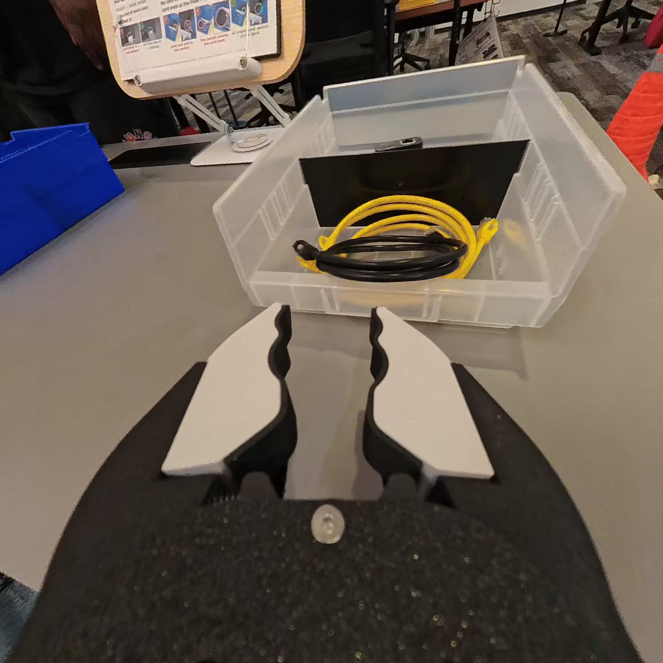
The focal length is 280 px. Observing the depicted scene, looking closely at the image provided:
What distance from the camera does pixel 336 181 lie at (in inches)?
10.99

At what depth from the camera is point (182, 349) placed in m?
0.25

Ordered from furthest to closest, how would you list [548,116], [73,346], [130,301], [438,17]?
[438,17] > [130,301] > [73,346] > [548,116]

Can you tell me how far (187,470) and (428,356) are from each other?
76mm

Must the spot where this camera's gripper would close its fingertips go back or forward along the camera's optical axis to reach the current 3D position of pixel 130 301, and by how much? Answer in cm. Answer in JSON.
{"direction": "forward", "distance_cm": 15.9}

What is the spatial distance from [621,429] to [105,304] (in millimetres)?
445

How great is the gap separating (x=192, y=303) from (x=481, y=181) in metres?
0.30

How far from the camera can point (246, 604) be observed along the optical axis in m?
0.04

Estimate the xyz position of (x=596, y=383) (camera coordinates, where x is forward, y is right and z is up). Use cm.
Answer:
(17.2, 16.4, -3.2)

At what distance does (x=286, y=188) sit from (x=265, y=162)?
0.03 m

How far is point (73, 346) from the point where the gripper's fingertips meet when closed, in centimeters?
28.4

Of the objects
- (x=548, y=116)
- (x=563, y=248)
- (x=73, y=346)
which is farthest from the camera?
(x=73, y=346)

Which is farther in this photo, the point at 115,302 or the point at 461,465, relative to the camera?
the point at 115,302

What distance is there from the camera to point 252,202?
210mm

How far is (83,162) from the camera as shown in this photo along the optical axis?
448 mm

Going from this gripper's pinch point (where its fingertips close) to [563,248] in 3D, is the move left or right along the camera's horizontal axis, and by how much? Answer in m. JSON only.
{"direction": "right", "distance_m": 0.127}

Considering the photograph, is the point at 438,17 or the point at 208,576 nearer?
the point at 208,576

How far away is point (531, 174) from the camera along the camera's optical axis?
0.21 meters

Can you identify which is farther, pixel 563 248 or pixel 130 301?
pixel 130 301

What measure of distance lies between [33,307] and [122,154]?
1.837ft

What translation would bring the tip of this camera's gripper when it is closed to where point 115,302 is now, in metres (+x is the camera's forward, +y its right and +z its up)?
(0.163, -0.237, 0.021)

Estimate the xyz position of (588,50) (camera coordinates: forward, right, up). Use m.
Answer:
(2.761, 2.555, 2.788)

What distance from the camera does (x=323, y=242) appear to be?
0.925ft

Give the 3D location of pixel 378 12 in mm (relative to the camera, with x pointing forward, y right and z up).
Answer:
(1293, 221, 1481)

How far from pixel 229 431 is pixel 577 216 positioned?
18.8 cm

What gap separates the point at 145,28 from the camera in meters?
0.41

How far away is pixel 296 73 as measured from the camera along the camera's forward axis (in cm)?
152.8
